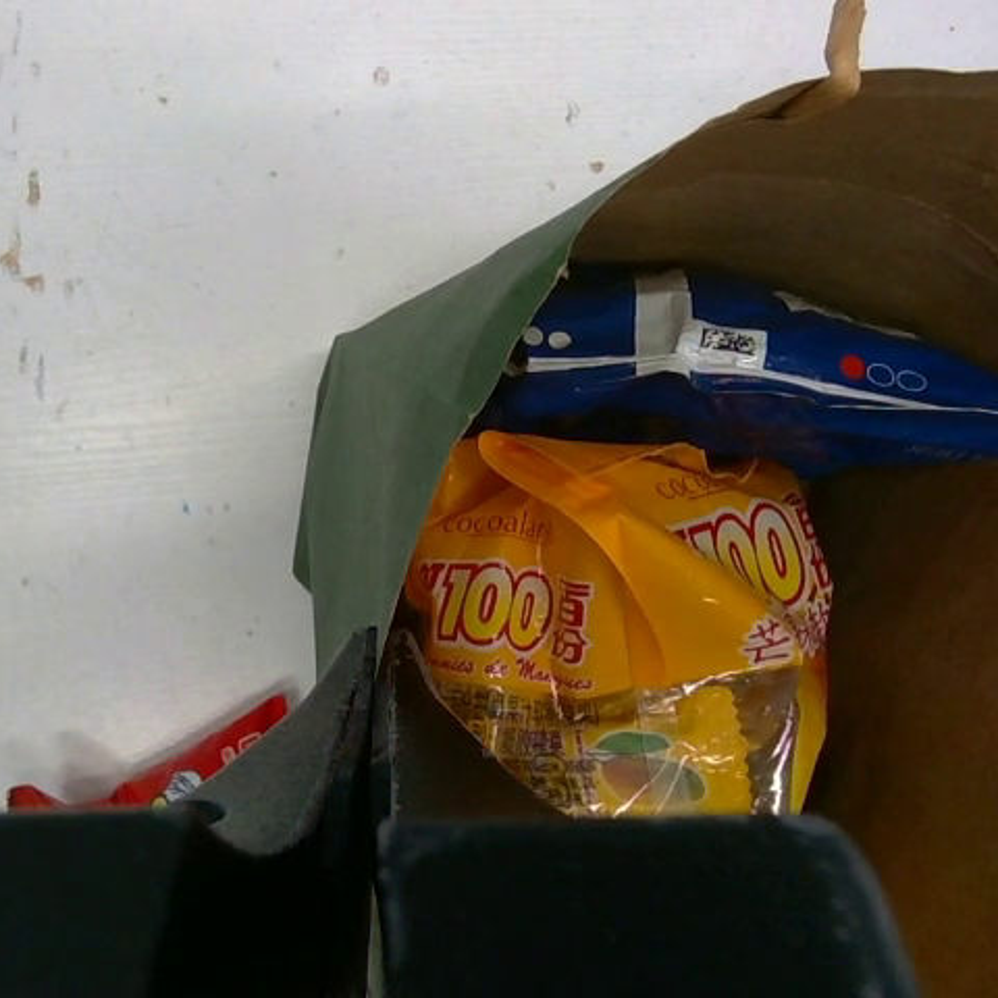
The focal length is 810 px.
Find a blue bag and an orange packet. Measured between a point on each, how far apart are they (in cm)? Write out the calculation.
Blue bag: at (749, 375), depth ≈ 18.2 cm
Orange packet: at (624, 603), depth ≈ 17.6 cm
Gap in the image plane ≈ 5.9 cm
Depth gap = 18.2 - 17.6 = 0.6 cm
Total distance = √(gap in the image plane² + depth gap²) = √(5.9² + 0.6²) = 5.9 cm
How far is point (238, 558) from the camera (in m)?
0.369
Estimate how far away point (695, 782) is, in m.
0.174
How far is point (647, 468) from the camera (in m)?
0.190
